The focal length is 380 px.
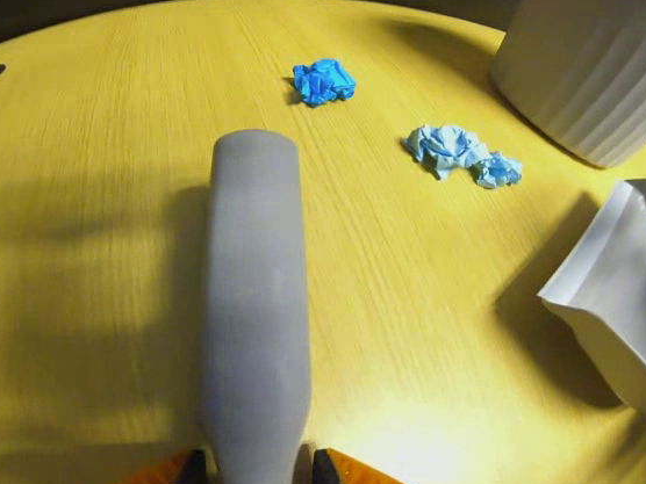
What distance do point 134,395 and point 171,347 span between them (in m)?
0.03

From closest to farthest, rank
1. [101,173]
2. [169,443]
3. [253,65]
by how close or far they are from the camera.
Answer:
[169,443], [101,173], [253,65]

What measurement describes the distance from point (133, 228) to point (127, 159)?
0.06m

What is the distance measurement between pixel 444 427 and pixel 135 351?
0.16 m

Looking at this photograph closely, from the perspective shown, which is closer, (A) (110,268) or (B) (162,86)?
(A) (110,268)

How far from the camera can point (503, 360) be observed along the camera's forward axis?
0.18 meters

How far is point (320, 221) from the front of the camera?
0.659 feet

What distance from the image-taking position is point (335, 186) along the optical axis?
0.22 meters

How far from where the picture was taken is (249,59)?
283mm

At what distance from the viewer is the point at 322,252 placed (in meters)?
0.19

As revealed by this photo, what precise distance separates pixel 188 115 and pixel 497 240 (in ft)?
0.74

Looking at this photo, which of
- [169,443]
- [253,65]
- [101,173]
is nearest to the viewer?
[169,443]

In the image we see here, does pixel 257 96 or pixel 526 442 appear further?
pixel 257 96

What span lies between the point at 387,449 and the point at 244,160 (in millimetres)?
155

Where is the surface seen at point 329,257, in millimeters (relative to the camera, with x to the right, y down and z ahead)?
(3, 9, 190)

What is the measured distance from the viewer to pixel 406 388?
0.536ft

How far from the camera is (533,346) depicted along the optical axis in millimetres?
191

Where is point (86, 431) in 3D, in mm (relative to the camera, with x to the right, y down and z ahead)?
(-101, 92, 117)

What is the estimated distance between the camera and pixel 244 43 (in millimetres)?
297

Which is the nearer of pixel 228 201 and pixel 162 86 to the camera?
pixel 228 201

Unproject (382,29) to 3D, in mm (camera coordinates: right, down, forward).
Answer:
(82, -286, 369)

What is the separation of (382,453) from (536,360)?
0.12 metres

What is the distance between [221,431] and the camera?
3.68 inches
